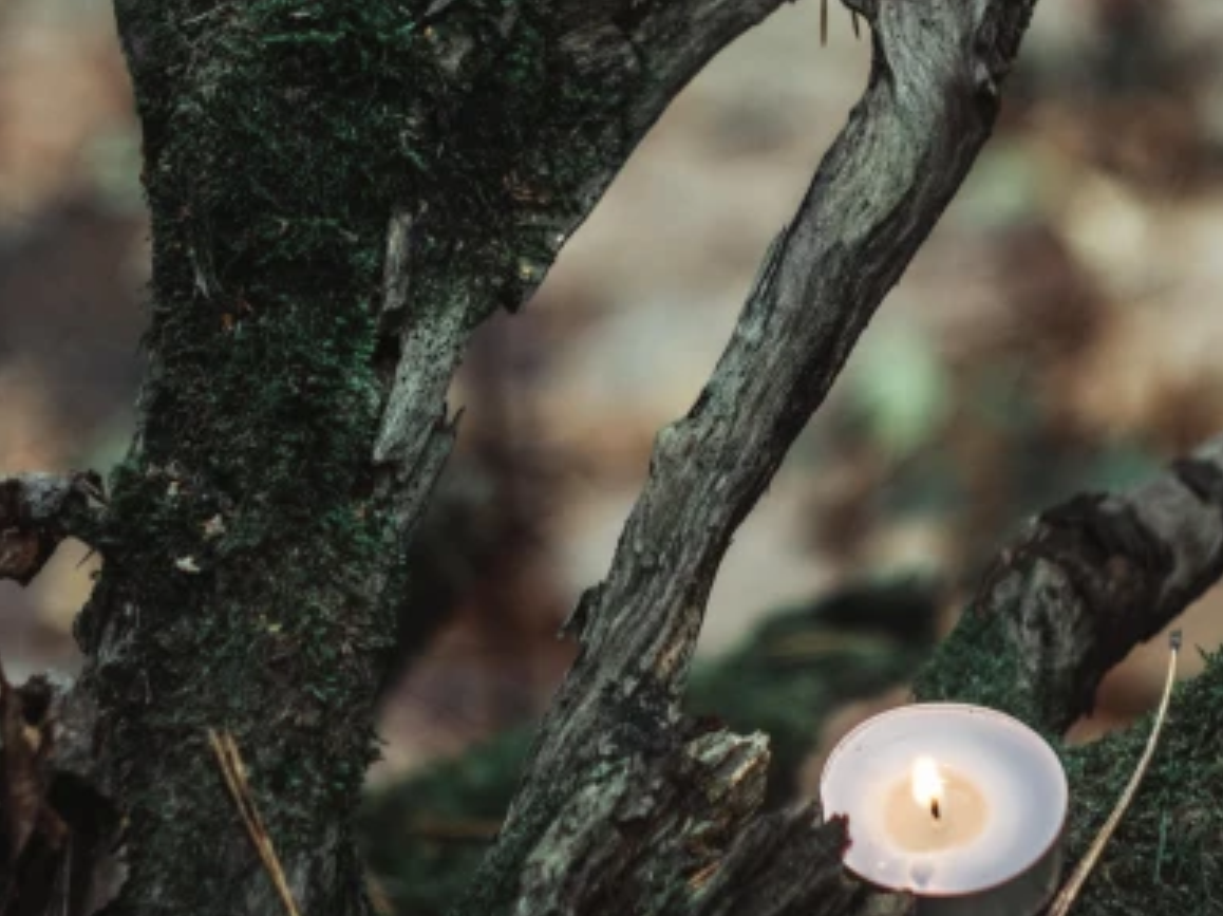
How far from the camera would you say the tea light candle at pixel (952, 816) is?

53.7 cm

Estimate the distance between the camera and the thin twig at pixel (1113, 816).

55.0 cm

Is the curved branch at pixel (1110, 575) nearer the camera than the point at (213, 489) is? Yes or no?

No

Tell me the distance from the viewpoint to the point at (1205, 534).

63.4 cm

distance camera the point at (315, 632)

52.0 cm

